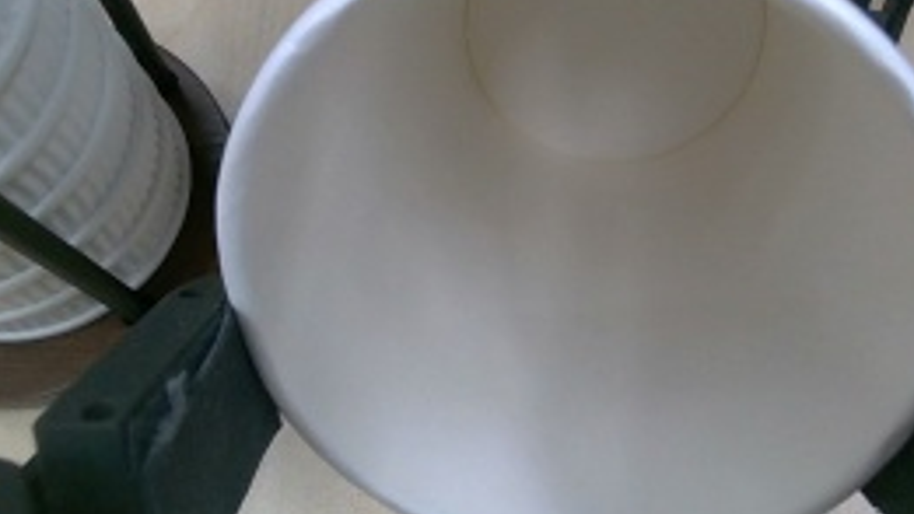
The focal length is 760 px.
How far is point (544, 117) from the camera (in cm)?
13.6
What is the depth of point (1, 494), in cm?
6.1
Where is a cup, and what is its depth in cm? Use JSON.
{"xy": [593, 208], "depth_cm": 13.3}
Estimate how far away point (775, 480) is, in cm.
8.7
